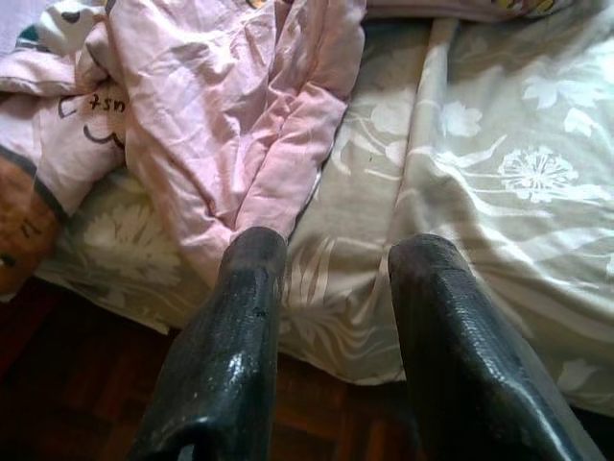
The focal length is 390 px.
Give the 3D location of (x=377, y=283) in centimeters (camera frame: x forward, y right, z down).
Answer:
(31.2, 5.3, 4.1)

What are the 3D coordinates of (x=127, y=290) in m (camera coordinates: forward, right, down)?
(0.463, -0.222, 0.070)

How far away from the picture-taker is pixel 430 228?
1.017 ft

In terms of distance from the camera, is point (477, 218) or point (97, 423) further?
point (97, 423)

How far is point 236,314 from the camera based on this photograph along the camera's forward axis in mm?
63

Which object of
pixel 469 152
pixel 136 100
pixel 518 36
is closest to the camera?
pixel 136 100

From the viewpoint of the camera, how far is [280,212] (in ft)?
1.064

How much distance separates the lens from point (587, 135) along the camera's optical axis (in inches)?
13.28

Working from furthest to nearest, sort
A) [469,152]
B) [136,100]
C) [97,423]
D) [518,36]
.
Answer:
[97,423], [518,36], [469,152], [136,100]

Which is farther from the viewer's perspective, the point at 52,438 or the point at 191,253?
the point at 52,438

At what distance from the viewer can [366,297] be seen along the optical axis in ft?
1.051

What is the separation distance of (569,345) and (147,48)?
414 mm

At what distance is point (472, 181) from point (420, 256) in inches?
10.62

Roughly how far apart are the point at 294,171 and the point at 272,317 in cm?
27.2

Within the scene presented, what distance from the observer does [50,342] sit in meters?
0.791

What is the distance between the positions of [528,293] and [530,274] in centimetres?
1.5

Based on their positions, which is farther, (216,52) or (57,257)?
(57,257)

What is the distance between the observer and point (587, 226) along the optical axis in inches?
11.87

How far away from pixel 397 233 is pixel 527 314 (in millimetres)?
117

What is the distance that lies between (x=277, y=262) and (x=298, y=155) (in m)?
0.260

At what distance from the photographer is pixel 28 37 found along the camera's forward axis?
0.387 meters

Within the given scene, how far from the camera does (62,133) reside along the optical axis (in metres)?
0.348

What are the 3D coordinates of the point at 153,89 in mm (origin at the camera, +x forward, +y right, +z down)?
(307, -126, -114)
